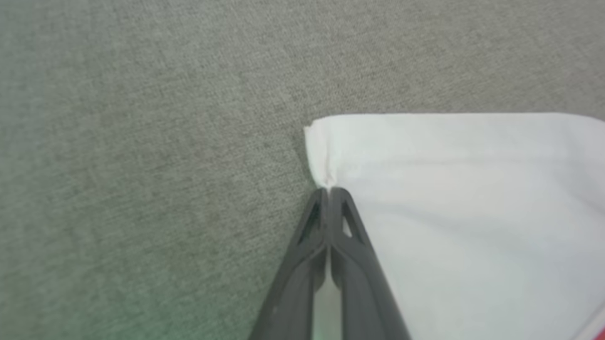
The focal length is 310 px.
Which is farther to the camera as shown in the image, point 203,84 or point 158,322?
point 203,84

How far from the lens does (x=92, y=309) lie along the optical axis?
0.080 metres

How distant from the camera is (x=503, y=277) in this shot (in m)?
0.096

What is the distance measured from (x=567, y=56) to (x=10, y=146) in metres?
0.226

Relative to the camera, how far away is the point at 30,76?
0.335 ft

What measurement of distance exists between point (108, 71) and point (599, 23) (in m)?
0.236

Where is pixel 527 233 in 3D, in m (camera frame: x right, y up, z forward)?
(0.080, -0.022, 0.101)

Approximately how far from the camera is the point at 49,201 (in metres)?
0.088

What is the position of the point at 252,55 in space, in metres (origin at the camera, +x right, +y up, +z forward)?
(-0.018, 0.041, 0.115)

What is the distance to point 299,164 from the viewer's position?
101 millimetres

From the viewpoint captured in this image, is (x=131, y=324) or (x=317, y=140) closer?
(x=131, y=324)

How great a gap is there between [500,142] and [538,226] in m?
0.035

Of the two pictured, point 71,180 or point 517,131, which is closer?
point 71,180

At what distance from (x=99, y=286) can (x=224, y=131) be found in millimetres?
56

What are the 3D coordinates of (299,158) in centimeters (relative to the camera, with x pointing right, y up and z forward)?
(-0.1, 0.4, 10.2)

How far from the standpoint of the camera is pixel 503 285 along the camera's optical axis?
9.5cm

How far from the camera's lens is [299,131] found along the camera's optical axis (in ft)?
0.346

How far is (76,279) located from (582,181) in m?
0.177

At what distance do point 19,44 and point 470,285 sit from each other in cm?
17.0

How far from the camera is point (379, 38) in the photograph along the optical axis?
4.94 inches

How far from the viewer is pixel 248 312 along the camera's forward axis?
0.085 metres
